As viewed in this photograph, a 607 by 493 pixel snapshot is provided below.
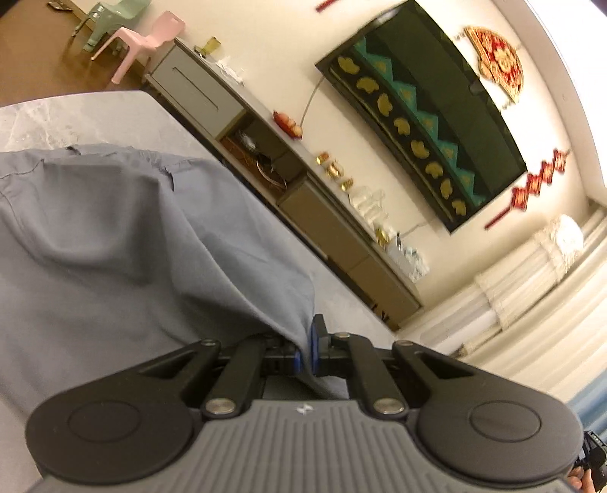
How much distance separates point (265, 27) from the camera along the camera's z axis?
4.258ft

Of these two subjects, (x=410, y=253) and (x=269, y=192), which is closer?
(x=269, y=192)

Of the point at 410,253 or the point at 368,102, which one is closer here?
the point at 368,102

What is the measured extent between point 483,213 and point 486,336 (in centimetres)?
90.4

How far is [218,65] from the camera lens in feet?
4.381

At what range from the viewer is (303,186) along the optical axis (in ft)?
4.752

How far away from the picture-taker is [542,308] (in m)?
1.486

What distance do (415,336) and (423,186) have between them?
1.088 meters

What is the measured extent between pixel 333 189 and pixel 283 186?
0.284m

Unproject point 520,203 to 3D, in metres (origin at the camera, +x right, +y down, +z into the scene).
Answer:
(1.655, -0.442, 1.678)

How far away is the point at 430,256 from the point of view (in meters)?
1.988

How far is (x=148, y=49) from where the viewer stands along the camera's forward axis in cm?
118.4

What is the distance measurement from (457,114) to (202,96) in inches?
59.07

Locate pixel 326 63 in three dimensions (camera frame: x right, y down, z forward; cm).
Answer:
(13.3, -115.2, 136.1)

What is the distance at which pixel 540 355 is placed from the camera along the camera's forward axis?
4.359 ft

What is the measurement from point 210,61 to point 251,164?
69.1cm

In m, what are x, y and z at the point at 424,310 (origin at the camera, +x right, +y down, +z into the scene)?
(0.975, 0.398, 2.126)

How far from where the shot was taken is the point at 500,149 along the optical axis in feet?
4.830

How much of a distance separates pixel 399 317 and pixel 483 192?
1056 mm

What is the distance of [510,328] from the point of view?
1.620 metres
